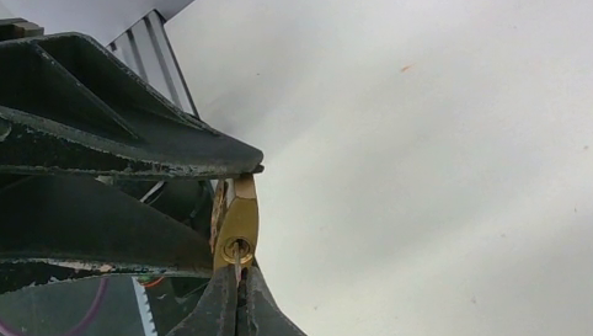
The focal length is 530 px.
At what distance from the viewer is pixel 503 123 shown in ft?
1.458

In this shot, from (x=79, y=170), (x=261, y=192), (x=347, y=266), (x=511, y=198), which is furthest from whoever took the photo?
(x=261, y=192)

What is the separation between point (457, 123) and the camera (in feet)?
1.513

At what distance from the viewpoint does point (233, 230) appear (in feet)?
0.523

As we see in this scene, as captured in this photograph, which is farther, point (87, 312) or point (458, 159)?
point (87, 312)

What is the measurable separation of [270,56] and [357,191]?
201mm

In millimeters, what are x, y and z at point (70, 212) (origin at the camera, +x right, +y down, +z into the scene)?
(-73, 14, 166)

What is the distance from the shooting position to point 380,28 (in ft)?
1.771

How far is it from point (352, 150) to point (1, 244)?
37.3 centimetres

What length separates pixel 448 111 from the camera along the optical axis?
46.9 cm

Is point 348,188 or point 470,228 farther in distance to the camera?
point 348,188

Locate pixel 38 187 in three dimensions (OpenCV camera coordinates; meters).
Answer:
(-0.085, 0.006, 0.168)

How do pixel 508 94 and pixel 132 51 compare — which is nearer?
pixel 508 94

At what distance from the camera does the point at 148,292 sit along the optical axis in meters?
0.510

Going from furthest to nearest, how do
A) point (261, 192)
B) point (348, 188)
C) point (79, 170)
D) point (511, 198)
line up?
1. point (261, 192)
2. point (348, 188)
3. point (511, 198)
4. point (79, 170)

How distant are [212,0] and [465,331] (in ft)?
1.610

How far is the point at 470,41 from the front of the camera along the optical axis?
0.491m

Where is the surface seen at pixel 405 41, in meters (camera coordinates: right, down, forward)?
(0.100, -0.117, 0.521)

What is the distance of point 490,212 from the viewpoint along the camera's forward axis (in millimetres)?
416

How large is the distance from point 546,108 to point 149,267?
36.7 centimetres

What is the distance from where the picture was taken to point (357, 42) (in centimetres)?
54.6

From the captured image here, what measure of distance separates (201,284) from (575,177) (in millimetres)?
317

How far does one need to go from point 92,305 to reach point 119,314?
3.9 centimetres
